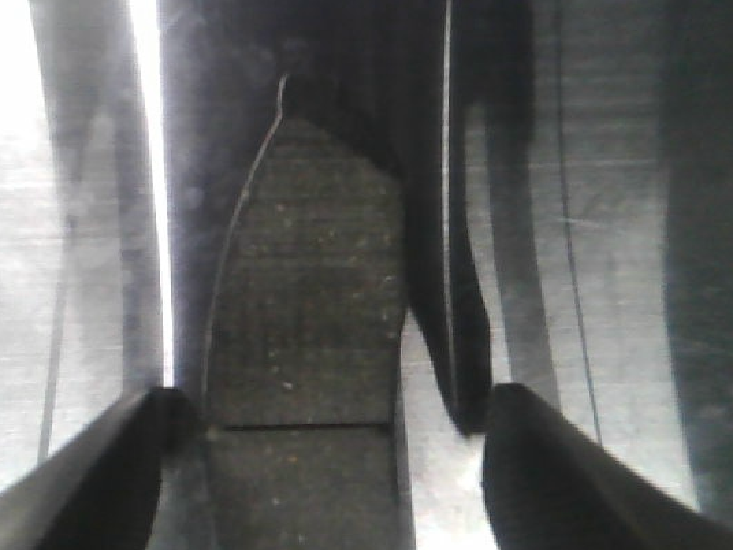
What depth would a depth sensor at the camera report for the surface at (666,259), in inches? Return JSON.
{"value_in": 5.5}

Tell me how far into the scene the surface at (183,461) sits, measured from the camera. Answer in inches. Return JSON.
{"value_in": 5.3}

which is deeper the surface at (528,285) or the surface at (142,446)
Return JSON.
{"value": "surface at (528,285)"}

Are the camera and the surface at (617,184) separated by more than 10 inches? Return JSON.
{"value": false}

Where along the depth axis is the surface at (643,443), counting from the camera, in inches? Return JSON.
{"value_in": 5.6}

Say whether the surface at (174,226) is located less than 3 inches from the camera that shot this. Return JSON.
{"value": false}

